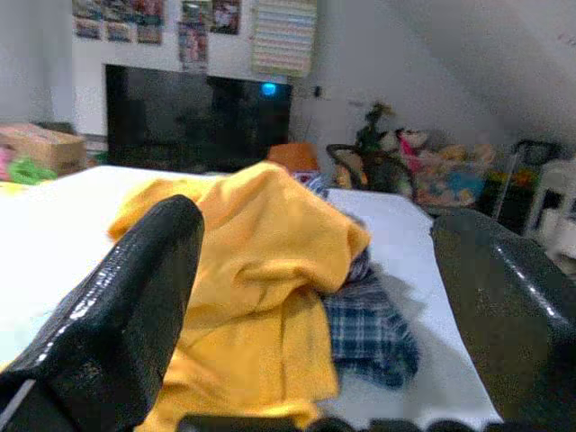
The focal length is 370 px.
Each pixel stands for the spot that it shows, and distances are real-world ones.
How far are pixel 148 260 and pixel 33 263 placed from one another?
1.343 feet

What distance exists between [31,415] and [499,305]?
0.259 ft

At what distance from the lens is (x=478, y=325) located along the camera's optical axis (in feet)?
0.26

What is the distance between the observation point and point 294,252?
10.25 inches

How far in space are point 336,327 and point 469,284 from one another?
0.21 m

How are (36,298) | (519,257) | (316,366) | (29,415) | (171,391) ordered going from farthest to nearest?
(36,298) > (316,366) > (171,391) > (519,257) > (29,415)

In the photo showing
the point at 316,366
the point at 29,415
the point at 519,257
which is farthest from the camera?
the point at 316,366

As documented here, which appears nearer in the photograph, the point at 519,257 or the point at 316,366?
the point at 519,257

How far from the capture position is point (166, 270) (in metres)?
0.07

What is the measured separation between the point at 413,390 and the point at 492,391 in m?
0.22

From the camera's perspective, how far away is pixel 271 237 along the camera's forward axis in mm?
257

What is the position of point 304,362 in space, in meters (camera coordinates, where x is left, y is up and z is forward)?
(-0.012, -0.100, 0.246)

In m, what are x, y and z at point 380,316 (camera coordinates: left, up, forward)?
(-0.072, -0.080, 0.284)

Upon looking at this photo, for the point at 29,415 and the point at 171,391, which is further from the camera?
the point at 171,391

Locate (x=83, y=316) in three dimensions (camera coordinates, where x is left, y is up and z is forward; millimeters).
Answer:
(32, -16, 58)

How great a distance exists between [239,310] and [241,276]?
0.078 feet

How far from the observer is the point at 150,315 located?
0.215ft

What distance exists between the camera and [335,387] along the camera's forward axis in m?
0.24

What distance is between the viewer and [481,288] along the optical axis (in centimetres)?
7.8

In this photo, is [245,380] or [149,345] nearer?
[149,345]

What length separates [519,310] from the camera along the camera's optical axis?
6.6cm

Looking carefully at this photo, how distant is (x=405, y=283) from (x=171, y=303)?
418 millimetres

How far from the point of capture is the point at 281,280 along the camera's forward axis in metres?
0.26
